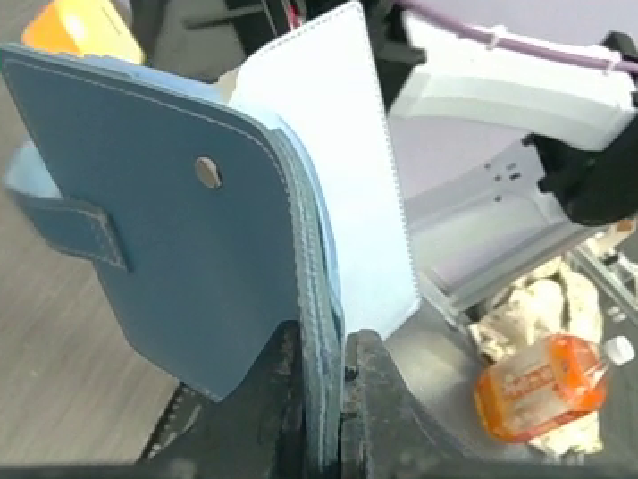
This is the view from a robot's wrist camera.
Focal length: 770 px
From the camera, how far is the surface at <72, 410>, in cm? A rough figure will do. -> 61 centimetres
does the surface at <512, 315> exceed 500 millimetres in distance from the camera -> Yes
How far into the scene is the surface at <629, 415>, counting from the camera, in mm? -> 3511 millimetres
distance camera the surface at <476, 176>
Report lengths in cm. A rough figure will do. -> 64 centimetres
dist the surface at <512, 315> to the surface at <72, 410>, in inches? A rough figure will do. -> 25 inches
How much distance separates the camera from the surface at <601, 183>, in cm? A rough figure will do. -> 57 centimetres
